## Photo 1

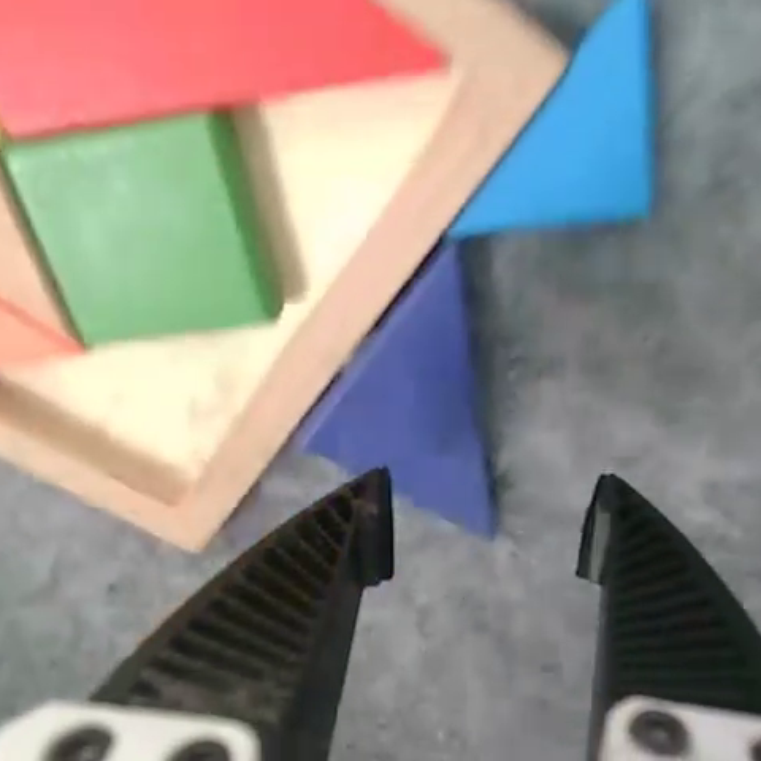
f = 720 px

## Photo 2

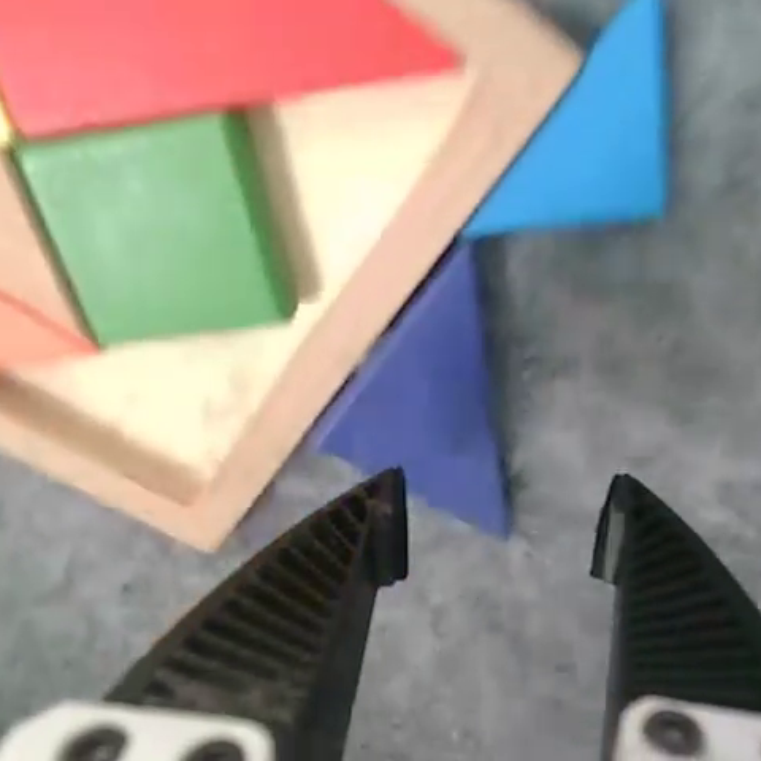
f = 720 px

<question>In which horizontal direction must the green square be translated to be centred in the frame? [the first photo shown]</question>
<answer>right</answer>
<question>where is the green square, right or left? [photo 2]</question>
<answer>left</answer>
